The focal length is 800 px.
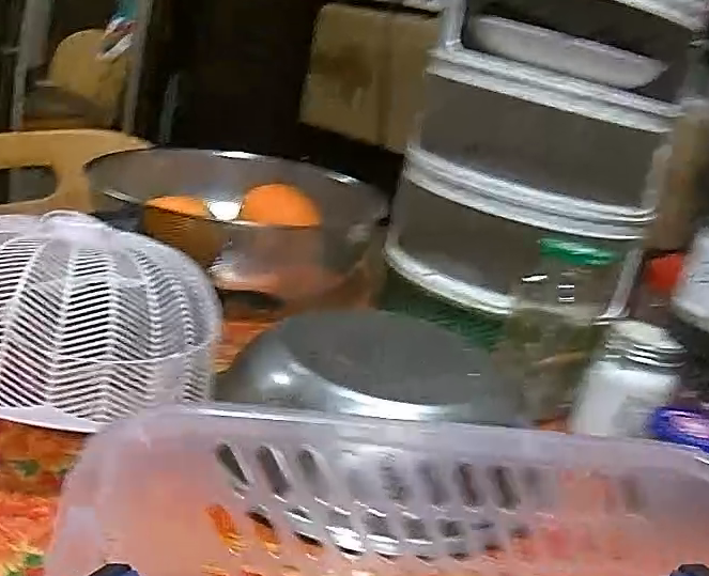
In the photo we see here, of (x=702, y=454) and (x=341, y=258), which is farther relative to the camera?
(x=341, y=258)

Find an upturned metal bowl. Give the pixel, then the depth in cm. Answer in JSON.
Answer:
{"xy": [371, 369], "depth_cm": 51.4}

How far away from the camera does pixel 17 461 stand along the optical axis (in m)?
0.454

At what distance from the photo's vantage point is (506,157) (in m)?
0.675

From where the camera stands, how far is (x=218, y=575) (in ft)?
1.031

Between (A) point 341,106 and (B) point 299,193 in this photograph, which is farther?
(A) point 341,106

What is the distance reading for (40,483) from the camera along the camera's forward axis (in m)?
0.438

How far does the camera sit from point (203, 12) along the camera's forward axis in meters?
1.266

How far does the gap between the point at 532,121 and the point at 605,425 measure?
0.264 m

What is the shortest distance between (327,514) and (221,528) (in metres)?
0.044

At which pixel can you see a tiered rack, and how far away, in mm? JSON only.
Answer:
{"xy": [565, 59], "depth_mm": 632}

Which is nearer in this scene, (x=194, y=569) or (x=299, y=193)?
(x=194, y=569)

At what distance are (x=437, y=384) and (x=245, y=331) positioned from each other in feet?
0.754

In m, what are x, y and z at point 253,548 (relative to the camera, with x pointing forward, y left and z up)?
(0.315, 0.043, -0.107)

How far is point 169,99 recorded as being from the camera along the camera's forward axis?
1299 mm

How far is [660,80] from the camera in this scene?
2.172ft

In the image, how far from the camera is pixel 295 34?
1.436 meters

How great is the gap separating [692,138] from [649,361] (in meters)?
0.563

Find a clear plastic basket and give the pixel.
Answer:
(403, 476)

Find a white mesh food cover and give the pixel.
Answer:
(49, 322)

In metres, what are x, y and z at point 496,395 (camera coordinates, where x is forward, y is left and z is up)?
(0.523, -0.095, -0.072)
